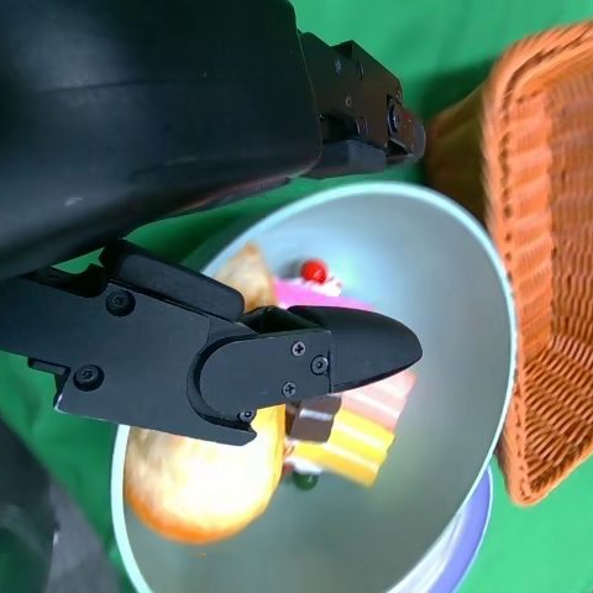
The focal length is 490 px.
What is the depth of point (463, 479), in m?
0.255
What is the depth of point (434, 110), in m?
0.298
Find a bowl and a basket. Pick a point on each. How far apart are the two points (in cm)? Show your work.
Bowl: at (408, 252), depth: about 25.2 cm
Basket: at (565, 153), depth: about 35.8 cm
Gap in the image plane: about 15.7 cm
Depth gap = 35.8 - 25.2 = 10.6 cm
Straight-line distance = sqrt(gap in the image plane^2 + depth gap^2) = sqrt(15.7^2 + 10.6^2) = 18.9 cm
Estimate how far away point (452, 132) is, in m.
0.263
